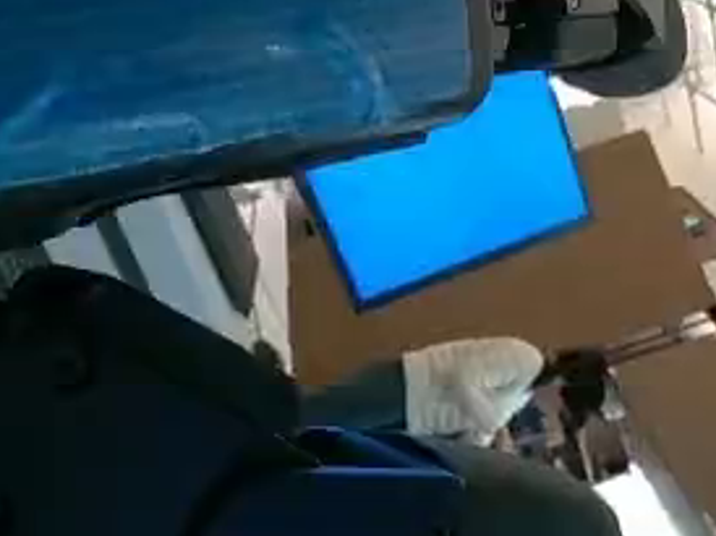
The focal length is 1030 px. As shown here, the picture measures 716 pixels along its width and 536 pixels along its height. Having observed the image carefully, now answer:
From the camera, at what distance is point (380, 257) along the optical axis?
1355 mm

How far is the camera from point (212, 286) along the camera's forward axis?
119.7cm

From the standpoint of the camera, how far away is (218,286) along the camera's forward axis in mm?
1219

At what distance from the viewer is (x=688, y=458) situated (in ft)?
9.617

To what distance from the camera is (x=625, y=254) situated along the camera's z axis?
3.529 metres
